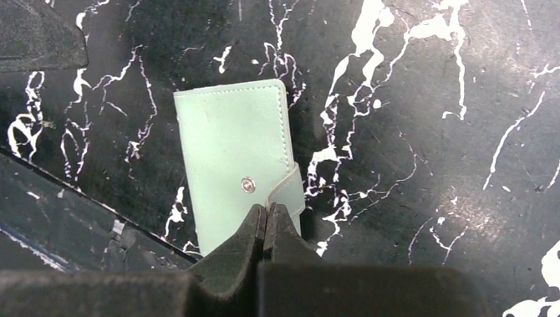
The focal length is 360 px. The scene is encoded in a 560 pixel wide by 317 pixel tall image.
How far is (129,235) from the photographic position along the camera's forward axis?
0.864ft

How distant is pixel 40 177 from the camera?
0.279m

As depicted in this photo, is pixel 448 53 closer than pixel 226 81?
Yes

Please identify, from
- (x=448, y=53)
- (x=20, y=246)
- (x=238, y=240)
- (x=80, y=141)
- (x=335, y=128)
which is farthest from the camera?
(x=20, y=246)

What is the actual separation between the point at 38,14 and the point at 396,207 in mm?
181

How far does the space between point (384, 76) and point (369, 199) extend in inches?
2.69

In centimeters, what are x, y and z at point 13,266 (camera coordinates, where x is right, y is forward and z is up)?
(-22.4, 30.4, -9.1)

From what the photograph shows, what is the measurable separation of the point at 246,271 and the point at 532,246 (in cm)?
17.9

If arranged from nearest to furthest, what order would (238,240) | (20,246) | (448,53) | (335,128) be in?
1. (238,240)
2. (448,53)
3. (335,128)
4. (20,246)

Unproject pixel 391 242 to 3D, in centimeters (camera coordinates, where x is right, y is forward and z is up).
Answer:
(6.5, 20.7, -4.9)

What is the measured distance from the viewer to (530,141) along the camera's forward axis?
0.176 m

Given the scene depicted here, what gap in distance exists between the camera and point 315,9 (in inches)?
7.58

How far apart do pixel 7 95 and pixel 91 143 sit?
76 mm

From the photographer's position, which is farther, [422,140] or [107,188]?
[107,188]

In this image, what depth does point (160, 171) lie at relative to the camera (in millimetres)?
242

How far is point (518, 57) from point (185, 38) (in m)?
0.177

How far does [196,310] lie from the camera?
1.67 inches

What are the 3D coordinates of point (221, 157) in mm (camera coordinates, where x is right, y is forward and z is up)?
(-32, 201, 0)

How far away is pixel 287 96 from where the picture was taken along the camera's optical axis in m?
0.207

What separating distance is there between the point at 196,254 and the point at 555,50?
234 mm

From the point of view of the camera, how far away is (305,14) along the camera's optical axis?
0.194 meters

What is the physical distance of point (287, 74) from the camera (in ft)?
0.670
